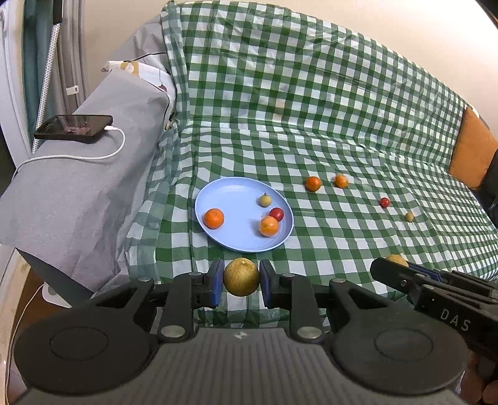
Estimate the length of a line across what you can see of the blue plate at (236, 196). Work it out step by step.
Actual span: about 19.4 cm
Opposite edges: (199, 192), (288, 236)
Apparent span = sqrt((288 - 199)^2 + (236 - 192)^2) = 99 px
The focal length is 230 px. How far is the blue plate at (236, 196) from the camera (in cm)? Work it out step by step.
Depth = focal length * actual span / apparent span = 230 * 19.4 / 99 = 45.1 cm
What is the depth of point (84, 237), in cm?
24.4
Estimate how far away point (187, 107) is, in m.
0.647
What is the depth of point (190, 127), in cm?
67.3
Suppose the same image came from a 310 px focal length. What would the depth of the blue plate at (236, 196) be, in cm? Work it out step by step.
Depth = focal length * actual span / apparent span = 310 * 19.4 / 99 = 60.7 cm
